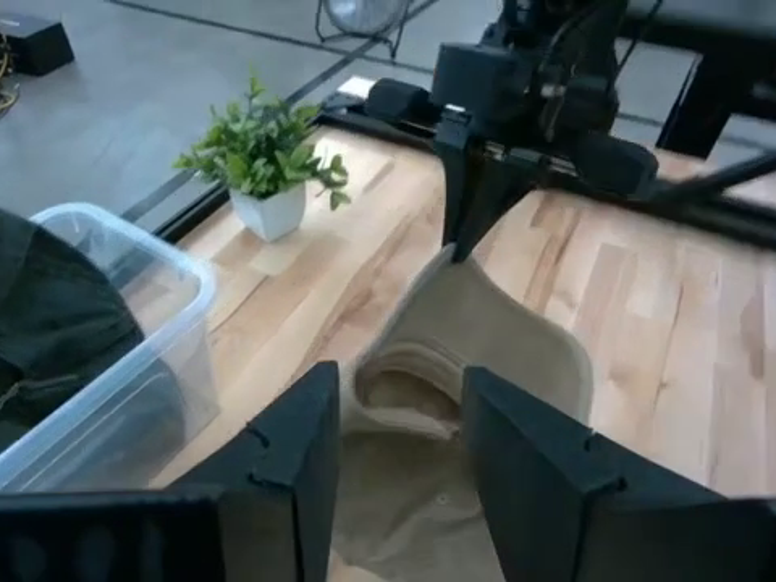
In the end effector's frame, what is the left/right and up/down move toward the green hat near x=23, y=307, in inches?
10.5 in left, 3.4 in down
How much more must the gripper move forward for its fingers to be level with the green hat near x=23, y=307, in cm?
27.1 cm
